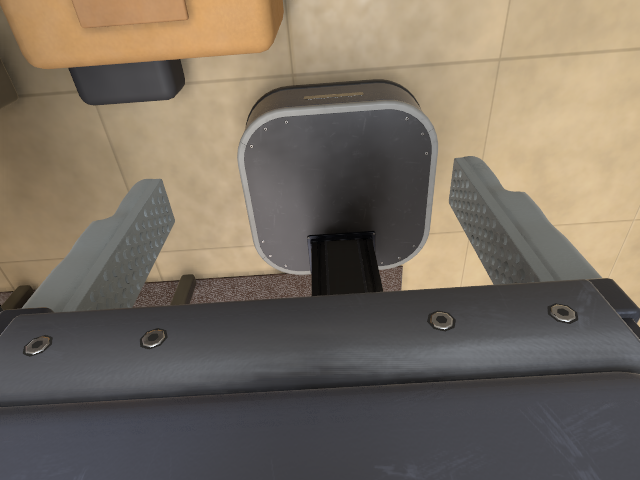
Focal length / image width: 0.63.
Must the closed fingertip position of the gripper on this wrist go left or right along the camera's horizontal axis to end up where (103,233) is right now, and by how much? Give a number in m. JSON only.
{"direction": "left", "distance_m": 0.062}

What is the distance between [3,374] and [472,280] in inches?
63.03

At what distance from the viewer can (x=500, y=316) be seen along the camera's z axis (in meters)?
0.071

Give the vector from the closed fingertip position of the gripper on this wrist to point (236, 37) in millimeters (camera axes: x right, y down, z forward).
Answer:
(-138, -327, 542)

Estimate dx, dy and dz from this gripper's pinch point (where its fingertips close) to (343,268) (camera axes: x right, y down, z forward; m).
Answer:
(0.061, 0.088, 0.829)

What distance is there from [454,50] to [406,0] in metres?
0.180

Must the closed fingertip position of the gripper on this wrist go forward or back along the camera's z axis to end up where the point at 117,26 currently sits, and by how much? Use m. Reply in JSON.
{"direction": "forward", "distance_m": 0.529}

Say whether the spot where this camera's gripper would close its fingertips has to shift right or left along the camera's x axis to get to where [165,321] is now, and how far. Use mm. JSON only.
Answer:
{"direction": "left", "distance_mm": 24}

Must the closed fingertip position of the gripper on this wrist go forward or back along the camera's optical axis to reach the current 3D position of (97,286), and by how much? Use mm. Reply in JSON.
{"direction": "back", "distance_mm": 53}

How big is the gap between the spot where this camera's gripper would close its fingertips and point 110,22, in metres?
0.703

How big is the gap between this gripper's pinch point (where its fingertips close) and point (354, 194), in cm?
87.9

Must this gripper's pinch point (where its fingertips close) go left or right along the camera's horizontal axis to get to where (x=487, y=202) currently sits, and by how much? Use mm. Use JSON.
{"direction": "right", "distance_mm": 56}

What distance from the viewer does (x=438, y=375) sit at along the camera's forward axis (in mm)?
63

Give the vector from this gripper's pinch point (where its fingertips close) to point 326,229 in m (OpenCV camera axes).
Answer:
(0.022, -0.008, 0.927)

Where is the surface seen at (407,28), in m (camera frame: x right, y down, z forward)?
(0.222, -0.536, 1.045)

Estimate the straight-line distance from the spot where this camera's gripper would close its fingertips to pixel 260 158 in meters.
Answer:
0.838

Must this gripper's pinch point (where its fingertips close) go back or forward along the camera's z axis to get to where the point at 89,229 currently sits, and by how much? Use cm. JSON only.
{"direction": "back", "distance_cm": 3.4}

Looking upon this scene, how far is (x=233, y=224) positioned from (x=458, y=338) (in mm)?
1343

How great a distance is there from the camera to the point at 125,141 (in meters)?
1.201

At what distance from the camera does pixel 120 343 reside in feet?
0.237
